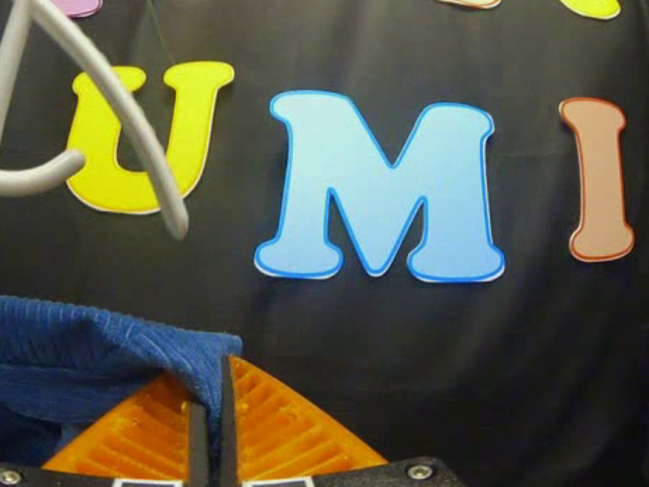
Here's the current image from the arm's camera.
the point at (269, 451) → the point at (444, 82) length (millimetres): 675
the point at (269, 451) range from camera (millimetres): 99
depth at the point at (140, 182) (millimetres): 648
